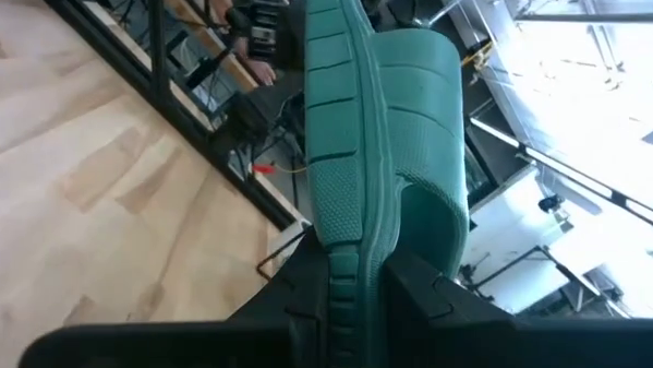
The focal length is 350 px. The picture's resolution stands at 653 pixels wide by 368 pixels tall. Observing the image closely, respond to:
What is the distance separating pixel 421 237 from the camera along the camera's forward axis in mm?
117

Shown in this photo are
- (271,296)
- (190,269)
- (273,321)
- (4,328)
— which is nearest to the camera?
(273,321)

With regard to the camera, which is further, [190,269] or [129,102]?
[129,102]

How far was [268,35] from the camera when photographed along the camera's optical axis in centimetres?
34.8

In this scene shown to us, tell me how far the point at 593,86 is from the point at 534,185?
2.221 m

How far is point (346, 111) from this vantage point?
10.4 centimetres

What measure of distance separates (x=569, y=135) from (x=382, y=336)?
4.559 meters

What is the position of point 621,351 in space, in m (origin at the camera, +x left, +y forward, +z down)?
(-0.031, 0.037, 0.017)

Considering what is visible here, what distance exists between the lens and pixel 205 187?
0.609 meters

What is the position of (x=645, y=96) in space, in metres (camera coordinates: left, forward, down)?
(-2.596, 2.898, -0.708)

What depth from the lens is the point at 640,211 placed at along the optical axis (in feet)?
8.871

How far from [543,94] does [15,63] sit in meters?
4.562

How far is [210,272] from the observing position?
469 millimetres

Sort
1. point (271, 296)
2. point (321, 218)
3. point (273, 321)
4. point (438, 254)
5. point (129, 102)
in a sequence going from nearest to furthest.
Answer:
point (273, 321) → point (271, 296) → point (321, 218) → point (438, 254) → point (129, 102)

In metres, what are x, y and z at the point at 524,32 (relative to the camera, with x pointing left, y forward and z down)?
(-2.148, 3.843, -1.641)

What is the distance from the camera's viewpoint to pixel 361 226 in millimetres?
91

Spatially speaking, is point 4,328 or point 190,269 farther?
point 190,269

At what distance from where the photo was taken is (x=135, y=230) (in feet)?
1.311

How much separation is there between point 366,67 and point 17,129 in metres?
0.400

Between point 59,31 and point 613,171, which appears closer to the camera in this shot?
point 59,31

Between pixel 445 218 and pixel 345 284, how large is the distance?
0.042m

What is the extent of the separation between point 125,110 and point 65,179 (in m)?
0.219

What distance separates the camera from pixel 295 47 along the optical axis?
34.7 cm
